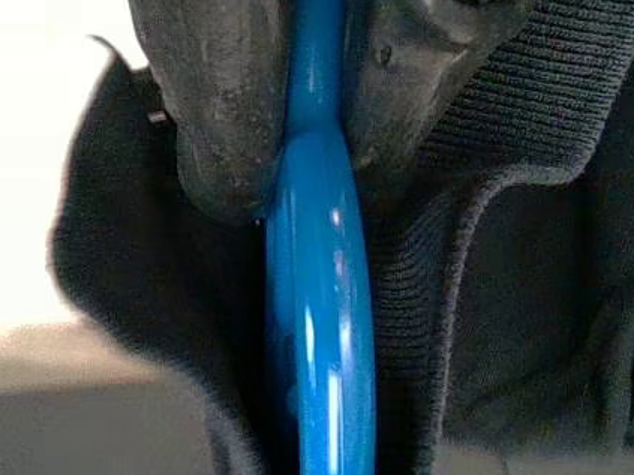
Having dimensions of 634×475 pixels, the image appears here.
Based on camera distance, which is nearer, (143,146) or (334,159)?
(334,159)

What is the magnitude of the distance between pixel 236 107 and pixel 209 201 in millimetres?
20

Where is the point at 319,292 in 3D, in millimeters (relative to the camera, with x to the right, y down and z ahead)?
(0, 6, 66)

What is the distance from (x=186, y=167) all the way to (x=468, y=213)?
3.7 centimetres

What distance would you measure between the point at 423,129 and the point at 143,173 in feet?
0.14

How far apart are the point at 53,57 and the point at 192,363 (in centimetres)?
82.0

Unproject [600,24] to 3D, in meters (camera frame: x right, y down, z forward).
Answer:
(0.040, -0.030, 0.087)

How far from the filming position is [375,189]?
0.08m

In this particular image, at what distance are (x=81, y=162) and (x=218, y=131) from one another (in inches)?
1.10

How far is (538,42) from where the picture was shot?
8.7cm

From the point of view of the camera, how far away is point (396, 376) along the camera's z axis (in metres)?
0.08

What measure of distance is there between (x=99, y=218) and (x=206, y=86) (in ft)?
0.09

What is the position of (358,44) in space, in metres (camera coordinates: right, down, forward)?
(0.004, -0.020, 0.064)

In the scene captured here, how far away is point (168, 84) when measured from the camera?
6.4 centimetres

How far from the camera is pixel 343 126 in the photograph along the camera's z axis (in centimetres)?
7.1

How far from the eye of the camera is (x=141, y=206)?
8.5cm

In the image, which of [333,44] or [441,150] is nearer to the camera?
[333,44]

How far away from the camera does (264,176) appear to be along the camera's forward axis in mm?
73

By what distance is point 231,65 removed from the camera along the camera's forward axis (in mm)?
60

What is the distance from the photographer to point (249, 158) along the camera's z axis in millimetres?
70
